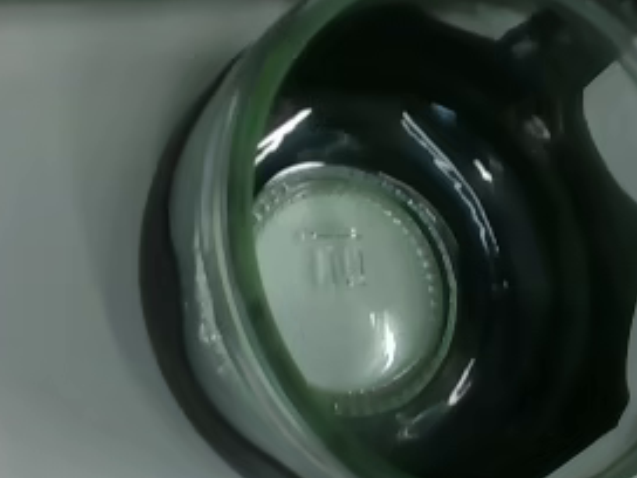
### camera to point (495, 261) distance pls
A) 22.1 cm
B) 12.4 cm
A

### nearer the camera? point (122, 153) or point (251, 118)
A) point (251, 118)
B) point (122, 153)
A

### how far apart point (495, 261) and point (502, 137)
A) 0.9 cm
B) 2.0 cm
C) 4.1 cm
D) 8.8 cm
B

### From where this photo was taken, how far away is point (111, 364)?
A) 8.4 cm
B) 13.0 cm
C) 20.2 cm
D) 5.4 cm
C

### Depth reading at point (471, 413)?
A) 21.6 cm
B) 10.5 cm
A

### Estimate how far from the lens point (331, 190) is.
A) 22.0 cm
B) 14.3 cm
A

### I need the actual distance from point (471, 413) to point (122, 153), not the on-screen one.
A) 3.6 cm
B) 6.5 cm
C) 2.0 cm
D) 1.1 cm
B

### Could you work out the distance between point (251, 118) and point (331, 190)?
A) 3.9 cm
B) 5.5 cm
B

